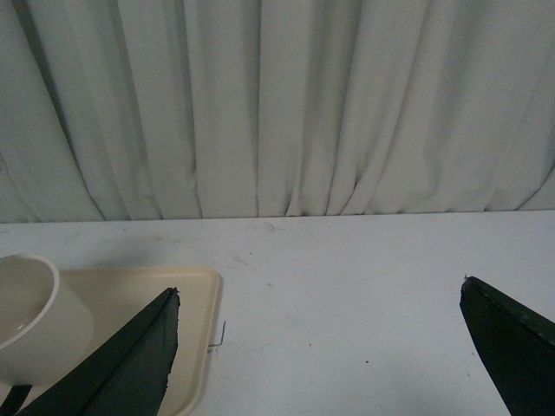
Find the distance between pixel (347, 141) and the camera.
51.8 cm.
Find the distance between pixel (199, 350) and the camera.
38.1 cm.
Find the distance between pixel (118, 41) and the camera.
43.8 cm.
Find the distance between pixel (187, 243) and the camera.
56.2 cm.
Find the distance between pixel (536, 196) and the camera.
61.2 cm.
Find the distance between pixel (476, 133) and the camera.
52.5 cm.
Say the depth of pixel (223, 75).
46.0 cm.
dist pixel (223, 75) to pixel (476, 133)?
38.7 cm.
